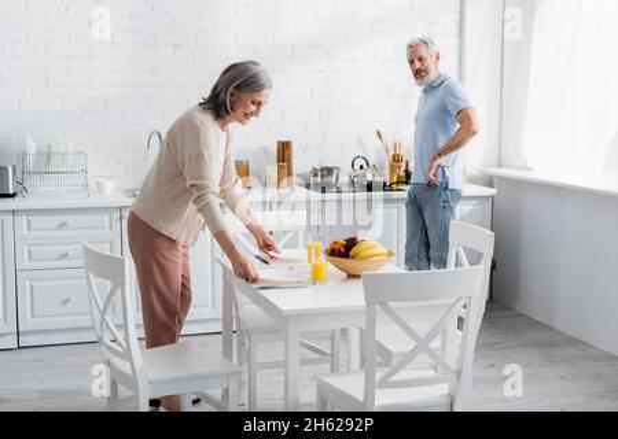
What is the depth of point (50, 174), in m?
5.074
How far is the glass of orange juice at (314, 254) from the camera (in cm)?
343.1
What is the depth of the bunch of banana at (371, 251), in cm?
326.6
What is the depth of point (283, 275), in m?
3.199
